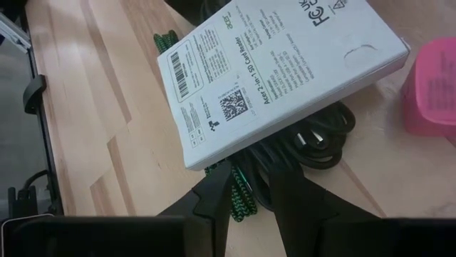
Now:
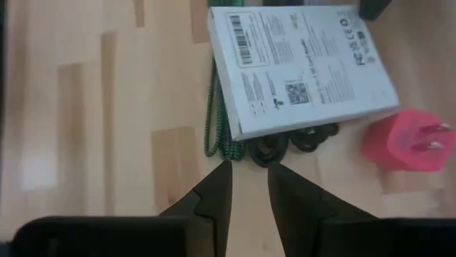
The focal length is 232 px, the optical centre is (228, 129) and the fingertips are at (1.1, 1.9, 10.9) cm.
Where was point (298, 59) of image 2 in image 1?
[233, 63]
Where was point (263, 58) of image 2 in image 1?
[198, 82]
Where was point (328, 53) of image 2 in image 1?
[269, 35]
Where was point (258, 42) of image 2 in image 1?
[193, 68]
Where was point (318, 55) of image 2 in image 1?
[255, 46]
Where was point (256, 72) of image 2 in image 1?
[192, 100]
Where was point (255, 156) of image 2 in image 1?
[261, 197]
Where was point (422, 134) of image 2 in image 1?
out of view
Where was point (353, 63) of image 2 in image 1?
[308, 28]
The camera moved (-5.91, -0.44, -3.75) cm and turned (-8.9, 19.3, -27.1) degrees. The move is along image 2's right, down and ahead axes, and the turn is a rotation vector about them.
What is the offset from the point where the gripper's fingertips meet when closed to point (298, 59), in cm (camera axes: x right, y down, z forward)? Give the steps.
In image 1: (233, 63)
Lens distortion: small
Corrected for the turn = (233, 63) rotated by (8.9, -19.3, 27.1) degrees = (195, 12)
Disparity in x = 195 - 298 = -103 px
Pixels from centre = 195 - 228 = -33 px
Depth = (focal length · move right - pixels from centre · move ahead) / disparity = (232 · (-5.91) - (-33) · (-3.75)) / (-103) = (-1371.12 - 123.75) / (-103) = -1494.87 / (-103) = 14.5 cm
Right of the camera = (x - centre x) · depth / focal length = (298 - 228) · 14.5 / 232 = 4.4 cm
Down from the camera = (y - centre y) · depth / focal length = (59 - 129) · 14.5 / 232 = -4.4 cm
From the fingertips = (right, down, depth) - fingertips = (4.4, -4.4, 14.5) - (1.1, 1.9, 10.9) = (3.3, -6.3, 3.6) cm
Between the fingers? no
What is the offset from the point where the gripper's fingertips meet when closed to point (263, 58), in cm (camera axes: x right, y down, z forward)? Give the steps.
In image 1: (198, 82)
Lens distortion: small
Corrected for the turn = (198, 82) rotated by (8.9, -19.3, 27.1) degrees = (150, 8)
Disparity in x = 150 - 263 = -113 px
Pixels from centre = 150 - 228 = -78 px
Depth = (focal length · move right - pixels from centre · move ahead) / disparity = (232 · (-5.91) - (-78) · (-3.75)) / (-113) = (-1371.12 - 292.5) / (-113) = -1663.62 / (-113) = 14.7 cm
Right of the camera = (x - centre x) · depth / focal length = (263 - 228) · 14.7 / 232 = 2.2 cm
Down from the camera = (y - centre y) · depth / focal length = (58 - 129) · 14.7 / 232 = -4.5 cm
From the fingertips = (right, down, depth) - fingertips = (2.2, -4.5, 14.7) - (1.1, 1.9, 10.9) = (1.1, -6.4, 3.8) cm
Between the fingers? no
